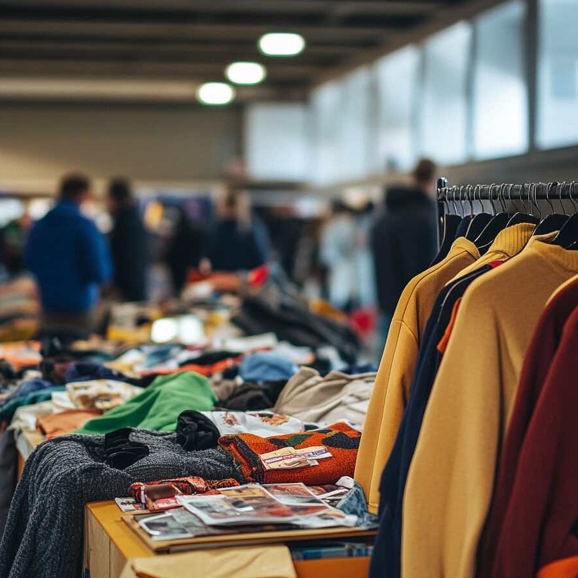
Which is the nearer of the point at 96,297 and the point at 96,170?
the point at 96,297

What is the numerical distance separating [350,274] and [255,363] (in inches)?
313

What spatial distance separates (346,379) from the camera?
2636 mm

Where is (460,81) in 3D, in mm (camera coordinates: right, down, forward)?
(1602, -1942, 8255)

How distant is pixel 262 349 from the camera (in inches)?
134

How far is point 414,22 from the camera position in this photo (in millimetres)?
9064

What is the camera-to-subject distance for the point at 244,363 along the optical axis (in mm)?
2969

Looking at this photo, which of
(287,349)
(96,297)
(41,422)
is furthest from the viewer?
(96,297)

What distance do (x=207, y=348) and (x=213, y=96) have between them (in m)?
6.56

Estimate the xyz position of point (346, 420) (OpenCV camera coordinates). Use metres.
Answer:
(0.15, 0.35, 2.34)

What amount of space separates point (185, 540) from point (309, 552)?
9.3 inches

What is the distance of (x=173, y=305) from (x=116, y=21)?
12.8 ft

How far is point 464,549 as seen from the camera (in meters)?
1.52

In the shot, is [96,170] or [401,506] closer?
[401,506]

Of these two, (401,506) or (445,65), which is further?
(445,65)

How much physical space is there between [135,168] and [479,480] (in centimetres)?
1173

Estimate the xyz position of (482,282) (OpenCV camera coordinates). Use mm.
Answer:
(350, -12, 1597)

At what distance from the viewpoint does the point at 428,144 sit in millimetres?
8945

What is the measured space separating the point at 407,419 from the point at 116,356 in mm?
2117

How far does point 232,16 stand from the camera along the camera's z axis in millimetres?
8400

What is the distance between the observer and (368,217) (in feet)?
33.1

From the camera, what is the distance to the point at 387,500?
1669 millimetres

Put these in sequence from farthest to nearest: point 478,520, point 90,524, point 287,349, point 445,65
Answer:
point 445,65, point 287,349, point 90,524, point 478,520
